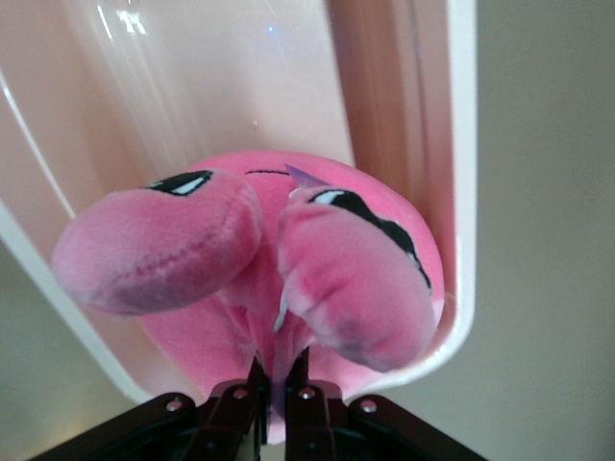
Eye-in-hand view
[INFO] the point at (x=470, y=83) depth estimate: 167 millimetres
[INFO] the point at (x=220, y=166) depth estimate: 168 millimetres
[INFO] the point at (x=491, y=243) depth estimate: 382 millimetres
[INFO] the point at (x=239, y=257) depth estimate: 115 millimetres
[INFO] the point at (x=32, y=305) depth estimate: 378 millimetres
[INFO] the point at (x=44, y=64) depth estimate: 225 millimetres
